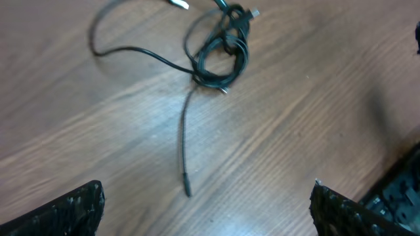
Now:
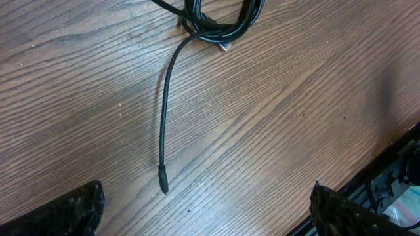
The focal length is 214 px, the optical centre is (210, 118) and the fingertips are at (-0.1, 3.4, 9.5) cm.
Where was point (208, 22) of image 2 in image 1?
[210, 75]
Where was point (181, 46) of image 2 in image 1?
[194, 93]
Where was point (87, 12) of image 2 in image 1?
[134, 80]
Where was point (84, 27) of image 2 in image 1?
[132, 89]
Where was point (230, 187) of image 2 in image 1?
[245, 199]
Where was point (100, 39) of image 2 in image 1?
[142, 95]
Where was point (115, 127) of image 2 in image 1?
[152, 153]
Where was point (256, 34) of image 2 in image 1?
[248, 78]
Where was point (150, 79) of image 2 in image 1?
[175, 117]
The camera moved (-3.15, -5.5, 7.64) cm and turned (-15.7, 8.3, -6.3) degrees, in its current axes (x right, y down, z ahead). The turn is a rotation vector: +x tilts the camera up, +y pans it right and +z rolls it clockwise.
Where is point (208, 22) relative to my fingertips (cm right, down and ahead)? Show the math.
In image 1: (210, 75)
Lens distortion: small
Corrected for the turn = (210, 75) rotated by (15.7, -8.3, 6.3) degrees = (186, 6)
Disparity in x = 186 − 208 = -22 px
Pixels from centre = 186 − 210 = -24 px
Depth = (focal length × move right − pixels from centre × move ahead) / disparity = (214 × (-3.15) − (-24) × 7.64) / (-22) = (-674.1 − (-183.36)) / (-22) = -490.74 / (-22) = 22.3 cm
Right of the camera = (x − centre x) × depth / focal length = (208 − 210) × 22.3 / 214 = -0.2 cm
Down from the camera = (y − centre y) × depth / focal length = (22 − 118) × 22.3 / 214 = -10.0 cm
From the fingertips = (right, down, depth) − fingertips = (-0.2, -10.0, 22.3) − (-0.1, 3.4, 9.5) = (-0.1, -13.4, 12.8) cm
Between the fingers? no
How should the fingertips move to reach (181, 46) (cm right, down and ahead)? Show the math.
In image 1: (194, 93)
Lens distortion: small
Corrected for the turn = (194, 93) rotated by (15.7, -8.3, 6.3) degrees = (166, 25)
Disparity in y = 25 − 46 = -21 px
Pixels from centre = 25 − 118 = -93 px
Depth = (focal length × move down − pixels from centre × move ahead) / disparity = (214 × (-5.5) − (-93) × 7.64) / (-21) = (-1177 − (-710.52)) / (-21) = -466.48 / (-21) = 22.2 cm
Right of the camera = (x − centre x) × depth / focal length = (181 − 210) × 22.2 / 214 = -3.0 cm
Down from the camera = (y − centre y) × depth / focal length = (46 − 118) × 22.2 / 214 = -7.5 cm
From the fingertips = (right, down, depth) − fingertips = (-3.0, -7.5, 22.2) − (-0.1, 3.4, 9.5) = (-2.9, -10.9, 12.7) cm
Between the fingers? no
